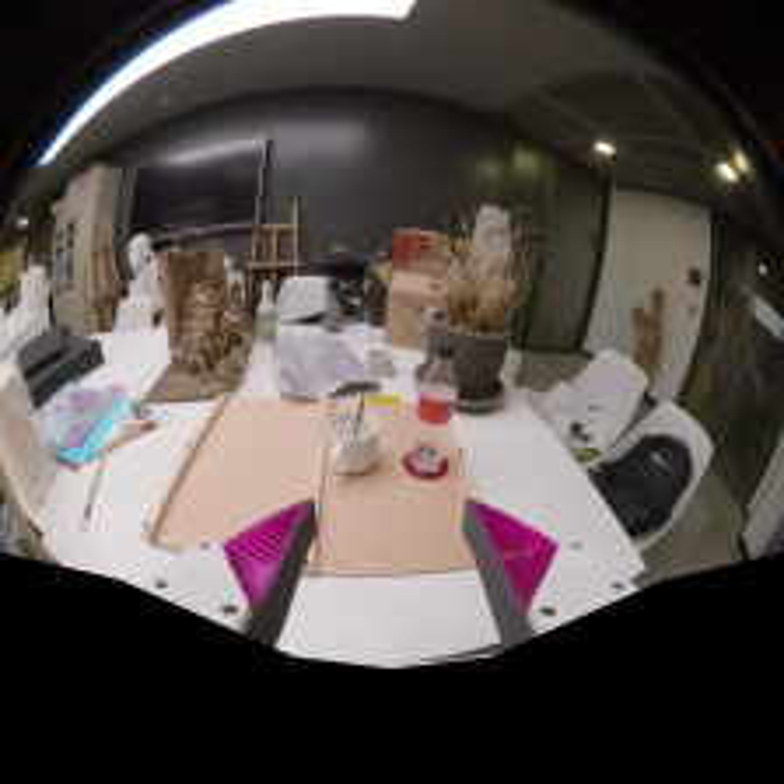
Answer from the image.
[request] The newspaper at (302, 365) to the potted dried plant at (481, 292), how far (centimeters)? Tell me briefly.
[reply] Approximately 55.2 centimetres.
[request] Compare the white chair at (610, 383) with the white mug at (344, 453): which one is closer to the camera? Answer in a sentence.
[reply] The white mug is closer to the camera.
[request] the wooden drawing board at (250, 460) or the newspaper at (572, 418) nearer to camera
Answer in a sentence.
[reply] The wooden drawing board is closer to the camera.
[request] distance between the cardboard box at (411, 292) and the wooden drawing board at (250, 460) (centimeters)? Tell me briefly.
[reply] Close to 75.0 centimetres.
